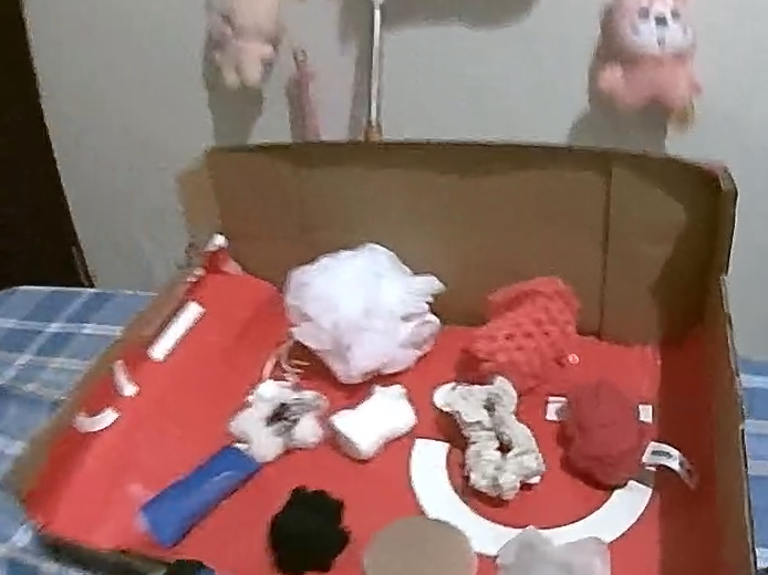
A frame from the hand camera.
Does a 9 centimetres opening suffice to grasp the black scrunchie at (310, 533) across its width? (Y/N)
Y

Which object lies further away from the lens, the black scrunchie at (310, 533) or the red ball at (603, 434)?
The red ball

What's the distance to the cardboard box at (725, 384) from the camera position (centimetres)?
33.3 centimetres

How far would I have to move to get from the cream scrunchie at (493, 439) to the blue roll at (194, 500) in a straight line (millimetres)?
168 millimetres

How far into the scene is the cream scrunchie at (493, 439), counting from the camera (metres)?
0.369 metres

